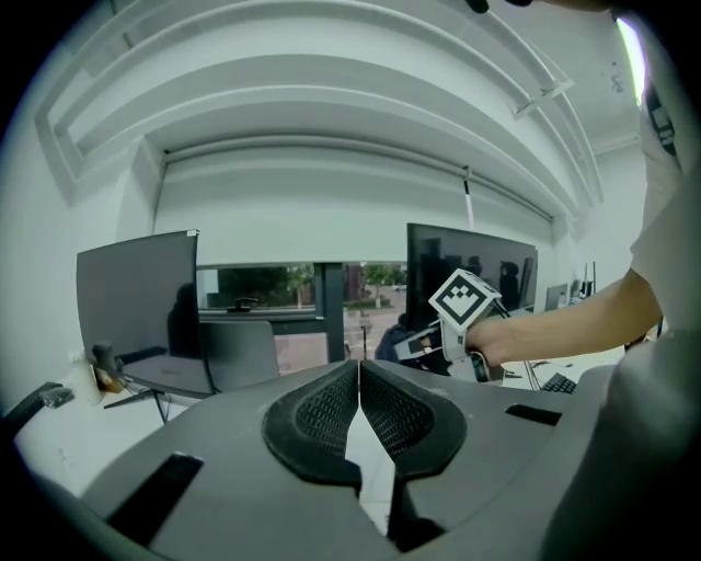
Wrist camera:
[request] Give me the range from the camera to the monitor located at (470, 263).
[reply] ~339 millimetres
[request] Farther one, the spot at pixel (298, 301) or the spot at pixel (217, 331)?
[reply] the spot at pixel (298, 301)
[request] Depth to the spot at pixel (348, 251), please.
[reply] ~703 millimetres
[request] From the camera, how far is the spot at pixel (283, 285)?
[reply] ~759 millimetres
[request] The spot at pixel (256, 322) — depth?
[reply] ~362 millimetres
[request] camera to the spot at pixel (207, 298) distance pls
[reply] ~698 millimetres
